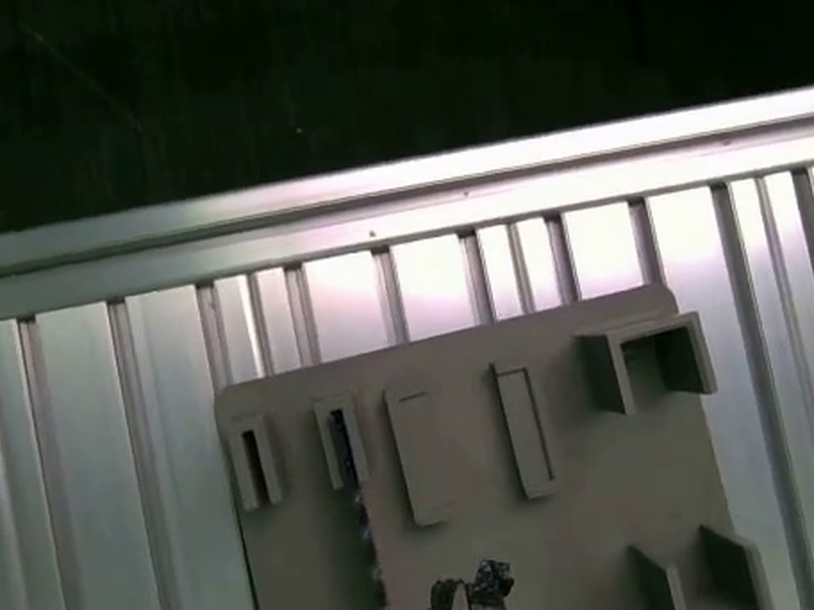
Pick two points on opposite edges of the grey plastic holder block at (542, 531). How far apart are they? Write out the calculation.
Actual size ≈ 20.6 cm
Edge pixels: (258, 600), (722, 489)
Size in the image = √((722 − 258)² + (600 − 489)²) = 477 px
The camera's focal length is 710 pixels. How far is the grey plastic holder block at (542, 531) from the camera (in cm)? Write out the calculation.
Depth = focal length × actual size ÷ size in the image = 710 × 20.6 ÷ 477 = 30.7 cm
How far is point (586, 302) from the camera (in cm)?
31.0
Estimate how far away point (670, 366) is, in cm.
29.9
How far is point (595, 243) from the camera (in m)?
0.318
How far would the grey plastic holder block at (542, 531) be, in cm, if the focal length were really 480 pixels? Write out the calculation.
Depth = focal length × actual size ÷ size in the image = 480 × 20.6 ÷ 477 = 20.7 cm
